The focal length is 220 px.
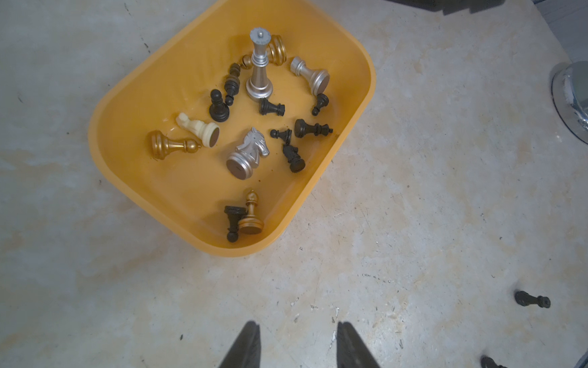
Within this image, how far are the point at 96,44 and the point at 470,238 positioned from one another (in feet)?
1.592

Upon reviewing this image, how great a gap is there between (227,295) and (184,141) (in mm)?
146

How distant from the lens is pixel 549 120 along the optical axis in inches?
15.57

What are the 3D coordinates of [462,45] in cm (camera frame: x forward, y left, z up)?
(39.2, -27.8, 21.4)

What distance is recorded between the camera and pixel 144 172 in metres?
0.213

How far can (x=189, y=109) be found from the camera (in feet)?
0.804

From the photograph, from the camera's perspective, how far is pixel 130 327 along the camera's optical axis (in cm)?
18.1

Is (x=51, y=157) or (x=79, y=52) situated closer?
(x=51, y=157)

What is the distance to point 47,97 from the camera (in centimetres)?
21.9

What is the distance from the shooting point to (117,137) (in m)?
0.183

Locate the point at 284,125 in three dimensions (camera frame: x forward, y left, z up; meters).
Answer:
(0.268, 0.011, 0.063)

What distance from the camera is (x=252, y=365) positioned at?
0.073 metres

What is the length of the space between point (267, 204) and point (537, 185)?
41.0 cm

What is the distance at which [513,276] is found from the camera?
28.8 centimetres

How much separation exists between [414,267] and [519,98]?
1.156 feet

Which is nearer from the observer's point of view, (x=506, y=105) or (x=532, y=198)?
(x=532, y=198)

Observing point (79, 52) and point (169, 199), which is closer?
point (169, 199)
